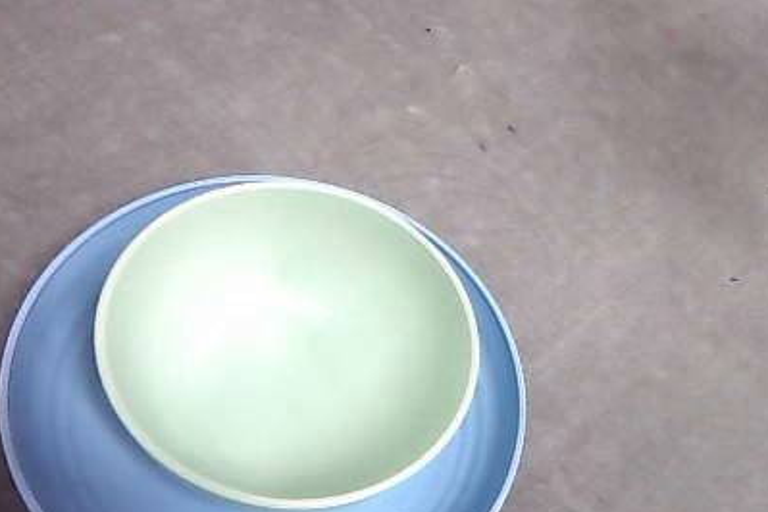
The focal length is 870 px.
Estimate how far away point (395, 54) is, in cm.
49.5
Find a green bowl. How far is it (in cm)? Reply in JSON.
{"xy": [289, 341], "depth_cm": 37.6}
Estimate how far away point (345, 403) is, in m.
0.368
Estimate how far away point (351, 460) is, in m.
0.354
